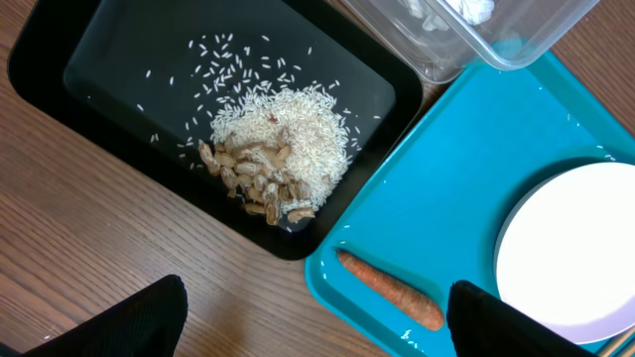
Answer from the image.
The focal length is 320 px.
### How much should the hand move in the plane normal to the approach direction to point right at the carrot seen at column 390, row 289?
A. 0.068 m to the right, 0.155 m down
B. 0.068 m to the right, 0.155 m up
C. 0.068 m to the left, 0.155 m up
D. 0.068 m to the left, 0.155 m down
A.

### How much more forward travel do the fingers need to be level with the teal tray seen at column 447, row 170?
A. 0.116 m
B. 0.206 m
B.

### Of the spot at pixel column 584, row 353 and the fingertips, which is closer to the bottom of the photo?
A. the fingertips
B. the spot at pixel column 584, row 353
B.

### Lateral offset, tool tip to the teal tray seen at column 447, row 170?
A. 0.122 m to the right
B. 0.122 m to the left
A.

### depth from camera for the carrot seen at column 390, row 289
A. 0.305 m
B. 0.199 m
A.

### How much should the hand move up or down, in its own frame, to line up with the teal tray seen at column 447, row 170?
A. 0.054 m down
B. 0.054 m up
A.

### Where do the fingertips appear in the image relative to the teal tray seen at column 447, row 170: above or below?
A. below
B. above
A.

